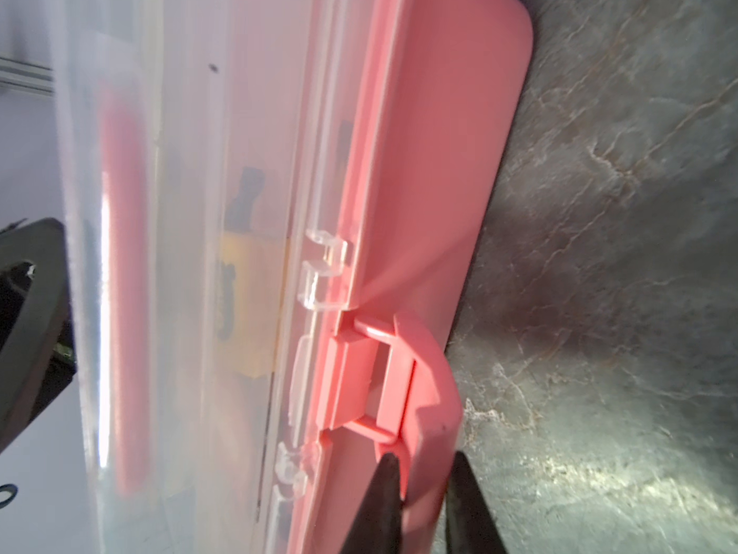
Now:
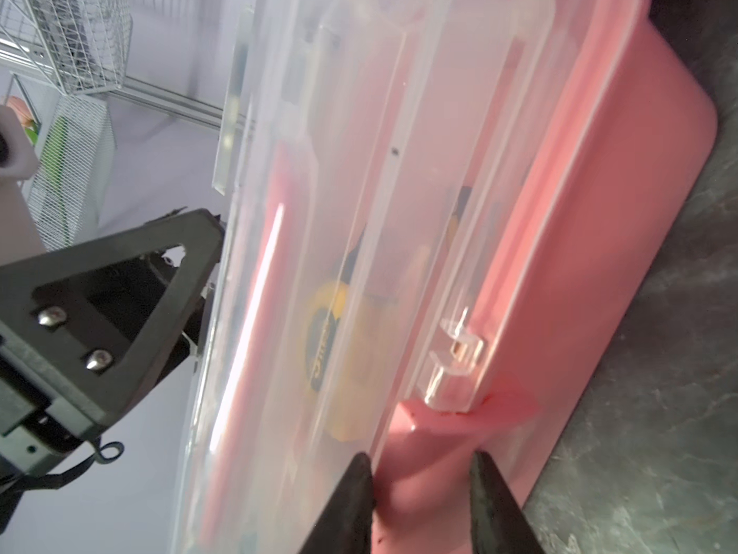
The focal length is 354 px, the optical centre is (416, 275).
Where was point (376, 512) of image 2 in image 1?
moved
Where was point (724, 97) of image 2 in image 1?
[534, 4]
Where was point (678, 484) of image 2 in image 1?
[531, 331]
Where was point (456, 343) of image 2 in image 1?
[326, 250]
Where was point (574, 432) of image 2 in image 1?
[460, 318]
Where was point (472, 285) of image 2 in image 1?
[329, 188]
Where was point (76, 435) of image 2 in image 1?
moved
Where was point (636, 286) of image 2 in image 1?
[488, 181]
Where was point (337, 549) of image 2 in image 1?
on the gripper
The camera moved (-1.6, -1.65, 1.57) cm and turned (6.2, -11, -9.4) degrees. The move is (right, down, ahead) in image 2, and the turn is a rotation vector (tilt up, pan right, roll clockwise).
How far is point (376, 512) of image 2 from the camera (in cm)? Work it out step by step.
In image 1: it moved, so can't triangulate
Estimated depth ≈ 8.8 cm
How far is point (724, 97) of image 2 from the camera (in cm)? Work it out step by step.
In image 1: (534, 4)
Lens distortion: small, but non-square pixels can throw off triangulation
Estimated depth ≈ 11.2 cm
